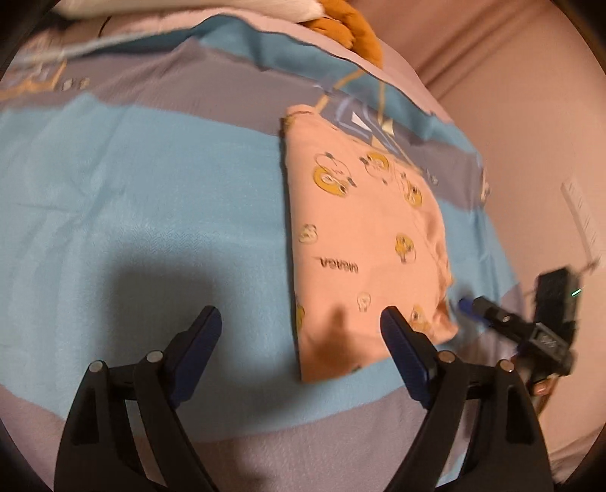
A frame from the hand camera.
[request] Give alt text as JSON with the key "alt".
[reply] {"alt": "Dark gripper fingers near a folded printed cloth on a blue and grey surface"}
[request] I'm checking: pixel x=450, y=306 further than 32 centimeters from the camera? True or false?
[reply] false
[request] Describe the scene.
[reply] A folded peach-pink cloth printed with yellow cartoon faces lies on a blue and grey bed-like surface. Two dark gripper fingers reach in from the bottom, and another dark mechanical device is visible at the right. A plain pinkish wall is in the background.
[request] How much further from the lens than pixel x=119, y=281 is the small pink garment located at x=363, y=242 (cm)?
[reply] 7.4 centimeters
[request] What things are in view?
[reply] In view are a folded peach-pink printed cloth, a blue and grey patterned cover, dark gripper fingers, another dark mechanical device, a fuzzy orange item and a wall.
[request] Guess how far pixel x=402, y=92 is from the lens. [cm]
[reply] 32.0 centimeters
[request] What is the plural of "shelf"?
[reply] Shelves
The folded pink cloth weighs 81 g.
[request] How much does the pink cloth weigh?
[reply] The pink cloth weighs 81 g.
